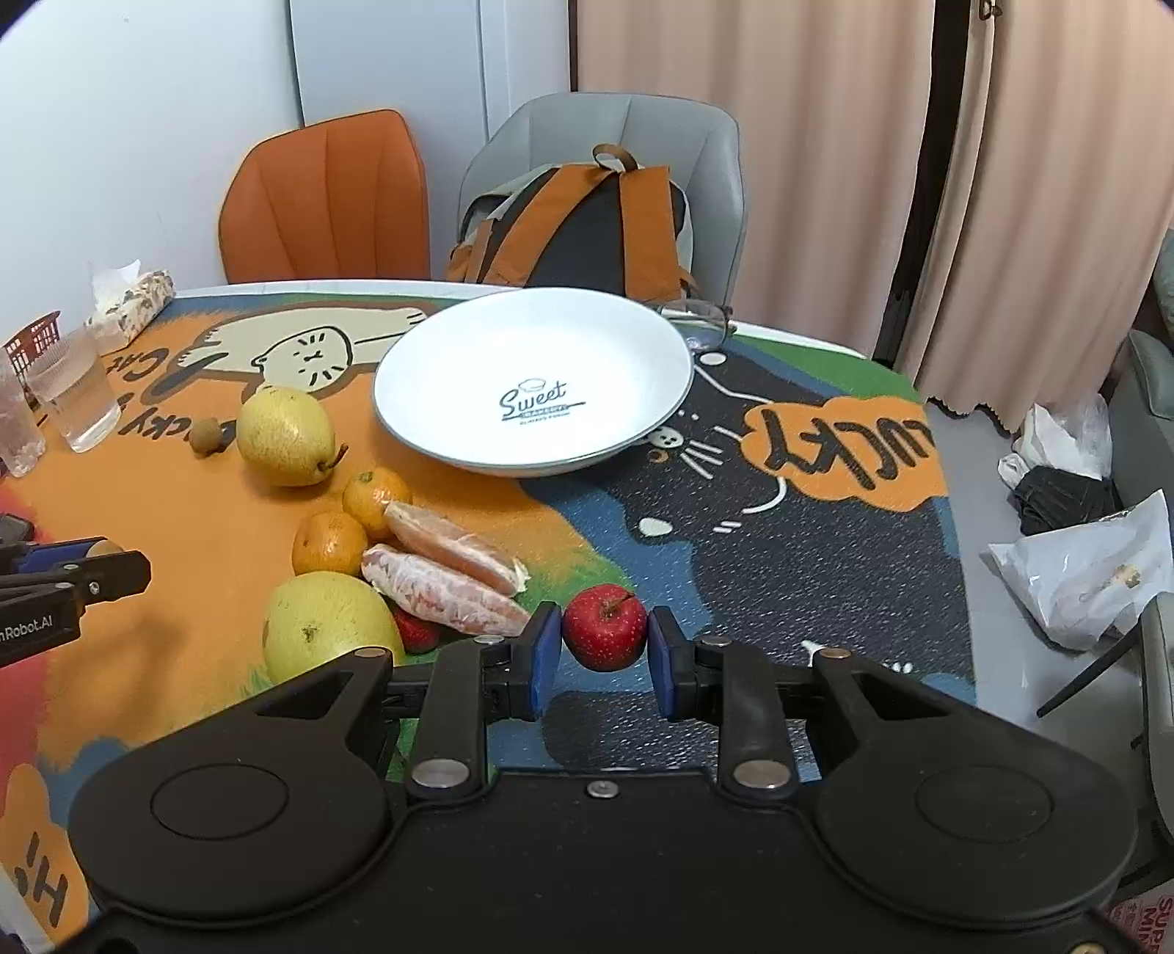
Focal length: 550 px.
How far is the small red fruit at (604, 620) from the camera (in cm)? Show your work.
Physical span ≈ 2.3 cm
Edge pixels: (604, 584), (604, 672)
Span in the image = 672 - 584 = 88 px
Depth = focal length × physical span / span in the image = 550 × 2.3 / 88 = 14.4 cm
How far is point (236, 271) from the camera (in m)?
0.93
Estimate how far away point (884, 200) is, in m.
1.18
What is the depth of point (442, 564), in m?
0.24
